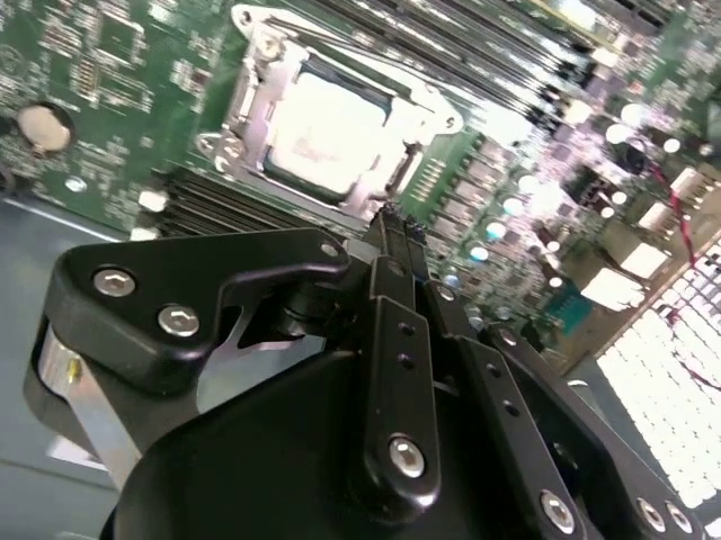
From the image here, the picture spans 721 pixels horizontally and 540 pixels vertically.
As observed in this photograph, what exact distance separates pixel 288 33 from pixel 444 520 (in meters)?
0.175

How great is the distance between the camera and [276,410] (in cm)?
6.9

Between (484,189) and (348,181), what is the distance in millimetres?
64

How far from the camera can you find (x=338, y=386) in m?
0.079

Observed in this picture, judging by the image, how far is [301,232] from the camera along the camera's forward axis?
113 millimetres

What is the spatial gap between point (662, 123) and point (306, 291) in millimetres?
186

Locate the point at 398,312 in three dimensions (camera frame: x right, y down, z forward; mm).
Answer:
(9, 10, 96)

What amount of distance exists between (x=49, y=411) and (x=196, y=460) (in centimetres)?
4.3

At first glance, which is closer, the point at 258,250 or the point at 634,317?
the point at 258,250

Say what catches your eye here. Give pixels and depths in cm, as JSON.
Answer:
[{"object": "cpu cover", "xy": [258, 107], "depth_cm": 18.7}]

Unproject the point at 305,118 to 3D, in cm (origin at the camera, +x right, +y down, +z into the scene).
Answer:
(-2.2, -6.3, 18.8)

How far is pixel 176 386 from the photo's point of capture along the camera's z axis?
71 millimetres

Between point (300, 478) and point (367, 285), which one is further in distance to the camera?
point (367, 285)

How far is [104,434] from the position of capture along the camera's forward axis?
68mm

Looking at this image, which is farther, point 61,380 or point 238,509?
point 61,380

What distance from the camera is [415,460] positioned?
0.063 m

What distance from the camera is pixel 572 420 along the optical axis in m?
0.095

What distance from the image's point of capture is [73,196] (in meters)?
0.216
